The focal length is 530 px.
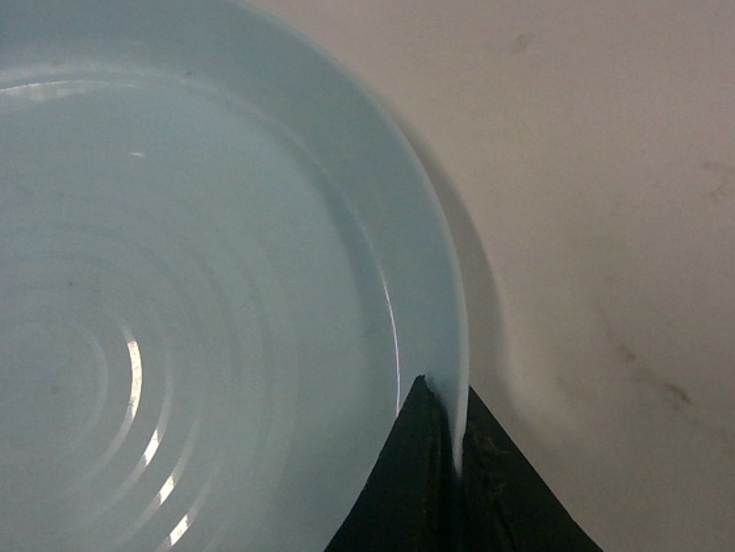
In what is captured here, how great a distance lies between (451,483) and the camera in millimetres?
82

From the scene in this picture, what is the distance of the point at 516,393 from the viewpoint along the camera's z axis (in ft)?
0.358

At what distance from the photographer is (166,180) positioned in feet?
0.390

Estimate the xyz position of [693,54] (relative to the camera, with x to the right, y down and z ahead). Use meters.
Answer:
(0.081, -0.055, 0.127)

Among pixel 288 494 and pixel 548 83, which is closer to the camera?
pixel 288 494

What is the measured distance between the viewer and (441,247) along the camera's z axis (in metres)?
0.102

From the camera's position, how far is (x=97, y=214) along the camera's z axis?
11.7 centimetres

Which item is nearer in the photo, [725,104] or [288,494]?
[288,494]

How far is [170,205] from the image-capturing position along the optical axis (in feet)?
0.384

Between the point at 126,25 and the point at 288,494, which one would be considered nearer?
the point at 288,494

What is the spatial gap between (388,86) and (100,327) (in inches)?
3.32

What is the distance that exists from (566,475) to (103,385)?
0.317 ft

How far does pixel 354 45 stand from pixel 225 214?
53 mm

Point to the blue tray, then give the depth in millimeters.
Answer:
(161, 295), 113 millimeters

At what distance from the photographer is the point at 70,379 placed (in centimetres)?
11.0

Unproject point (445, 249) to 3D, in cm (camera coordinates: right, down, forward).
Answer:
(1.5, -0.5, 10.2)

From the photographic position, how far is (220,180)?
0.119 metres

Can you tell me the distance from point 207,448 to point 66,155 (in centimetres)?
7.3
